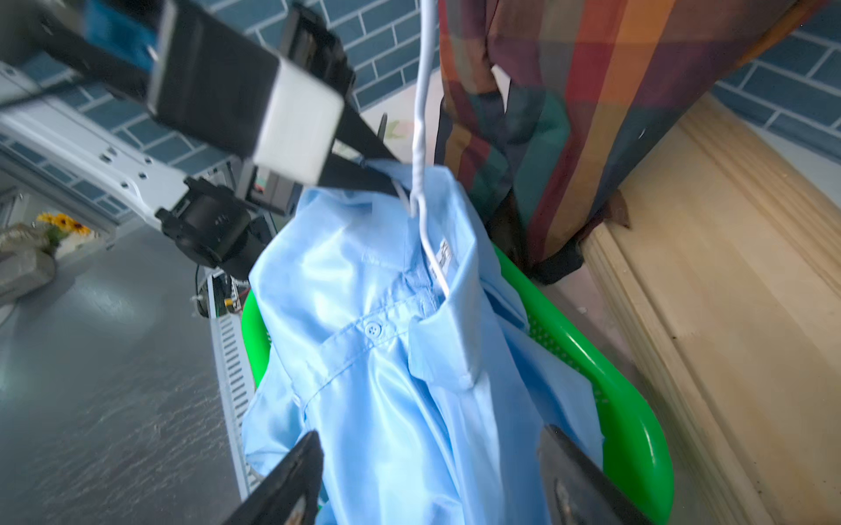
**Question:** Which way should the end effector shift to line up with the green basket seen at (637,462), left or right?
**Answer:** Right

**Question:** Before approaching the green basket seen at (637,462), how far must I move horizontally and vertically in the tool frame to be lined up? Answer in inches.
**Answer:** Right: 6.0 in, down: 4.8 in

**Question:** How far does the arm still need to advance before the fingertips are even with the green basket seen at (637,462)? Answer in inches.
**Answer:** Approx. 2.8 in

